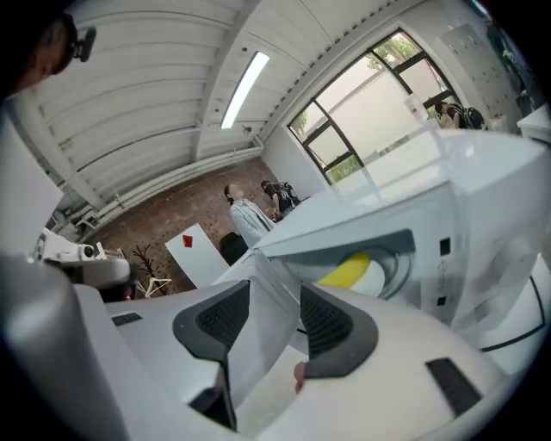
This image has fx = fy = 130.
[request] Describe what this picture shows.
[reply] A wide-angle view from a gripper shows its two dark-padded jaws in front of a white object with an opening holding something yellow, in a room with people, a brick wall and a large window.
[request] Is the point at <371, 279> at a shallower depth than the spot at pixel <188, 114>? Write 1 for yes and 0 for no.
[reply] 1
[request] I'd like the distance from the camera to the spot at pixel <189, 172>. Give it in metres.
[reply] 2.02
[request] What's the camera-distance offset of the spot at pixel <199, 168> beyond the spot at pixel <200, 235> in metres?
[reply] 0.58
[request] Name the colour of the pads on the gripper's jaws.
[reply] The gripper's pads are black.
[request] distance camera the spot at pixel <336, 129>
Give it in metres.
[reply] 2.21
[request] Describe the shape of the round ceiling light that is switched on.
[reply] The ceiling light is long and straight, not round.
